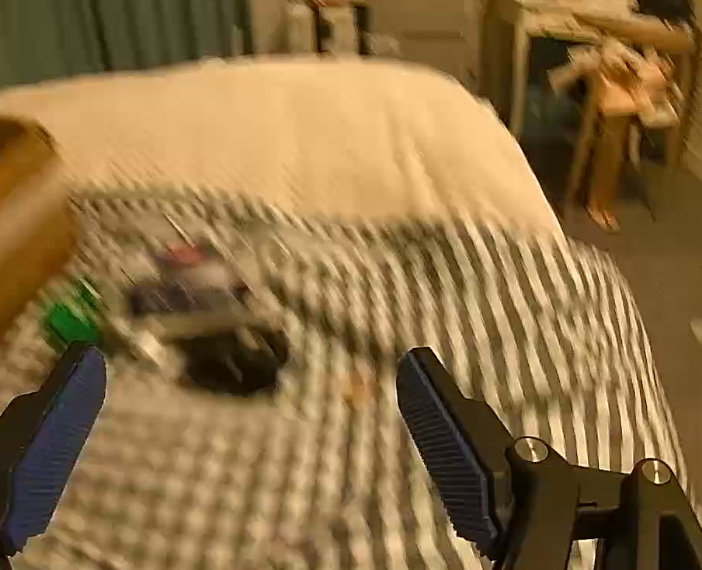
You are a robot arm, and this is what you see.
**Would you say the surface at (x=528, y=94) is behind the surface at (x=201, y=336), depth-wise, from the camera's view? Return a boolean.**
True

**Would you say the surface at (x=137, y=397) is behind the surface at (x=539, y=269), depth-wise, from the camera's view? Return a boolean.**
False

**Would you say the surface at (x=56, y=51) is behind the surface at (x=227, y=143), depth-wise, from the camera's view? Return a boolean.**
True

**How much distance separates the camera from the surface at (x=67, y=502)? Answer in centimeters.**
24.0 cm.

**What is the true 3D distance from the surface at (x=137, y=397) to the surface at (x=67, y=502)? Answer in centimeters.**
9.5 cm.

**If you stretched a string from the surface at (x=56, y=51) straight to the surface at (x=528, y=94), how long would it be? Answer in centimeters.**
215.0 cm.

